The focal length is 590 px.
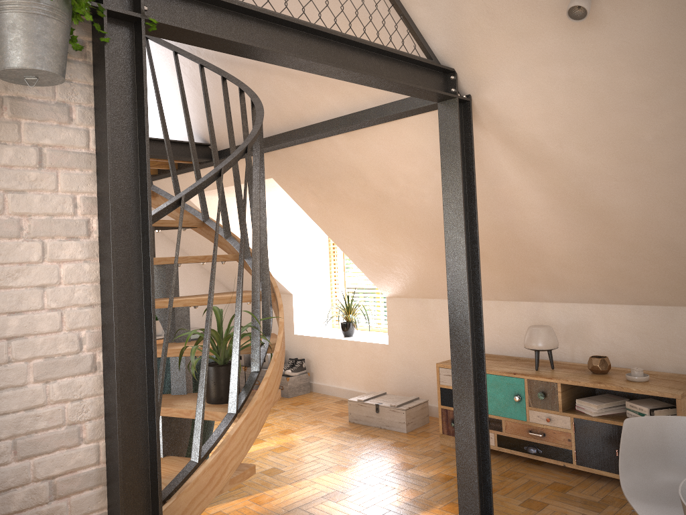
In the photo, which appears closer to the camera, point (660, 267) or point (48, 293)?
point (48, 293)

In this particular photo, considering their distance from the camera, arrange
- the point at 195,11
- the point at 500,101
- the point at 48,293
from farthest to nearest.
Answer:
the point at 500,101
the point at 195,11
the point at 48,293

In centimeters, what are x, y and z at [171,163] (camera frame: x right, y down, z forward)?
(-115, -46, 399)

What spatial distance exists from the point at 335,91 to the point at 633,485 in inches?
104

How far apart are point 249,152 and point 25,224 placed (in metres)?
1.86

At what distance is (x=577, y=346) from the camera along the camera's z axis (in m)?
4.48

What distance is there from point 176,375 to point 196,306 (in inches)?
17.1

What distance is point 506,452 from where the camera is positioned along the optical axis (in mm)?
4259

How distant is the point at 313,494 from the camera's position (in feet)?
12.5

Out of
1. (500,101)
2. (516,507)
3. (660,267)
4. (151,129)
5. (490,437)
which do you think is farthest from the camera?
(151,129)

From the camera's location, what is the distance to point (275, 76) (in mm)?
3891

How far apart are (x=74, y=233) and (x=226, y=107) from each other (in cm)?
202

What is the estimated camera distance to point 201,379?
2373 millimetres

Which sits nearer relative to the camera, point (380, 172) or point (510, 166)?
point (510, 166)

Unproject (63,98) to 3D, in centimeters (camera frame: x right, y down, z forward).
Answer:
(-87, -42, 186)

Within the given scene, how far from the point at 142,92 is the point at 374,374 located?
15.0 ft

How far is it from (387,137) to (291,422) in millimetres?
2961

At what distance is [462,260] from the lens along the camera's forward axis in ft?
10.4

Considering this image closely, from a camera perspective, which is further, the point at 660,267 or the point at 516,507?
the point at 660,267

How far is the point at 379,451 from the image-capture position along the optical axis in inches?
180

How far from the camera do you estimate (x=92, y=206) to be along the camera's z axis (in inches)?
75.0

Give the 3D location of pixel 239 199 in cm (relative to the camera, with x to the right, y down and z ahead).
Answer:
(-63, -20, 363)

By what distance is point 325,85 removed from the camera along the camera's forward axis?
3.75 metres
